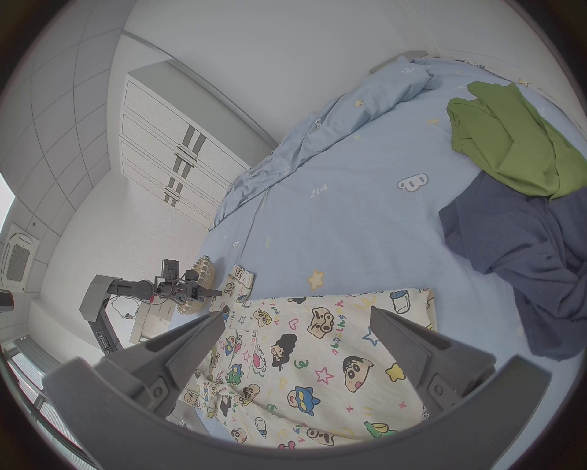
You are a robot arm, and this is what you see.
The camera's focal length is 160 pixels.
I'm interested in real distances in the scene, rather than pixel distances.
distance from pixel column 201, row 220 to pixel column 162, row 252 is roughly 1.30 metres
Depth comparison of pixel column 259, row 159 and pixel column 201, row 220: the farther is pixel column 201, row 220.
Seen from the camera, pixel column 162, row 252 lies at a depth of 2.50 metres.
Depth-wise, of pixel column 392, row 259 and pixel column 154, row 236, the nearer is pixel column 392, row 259.
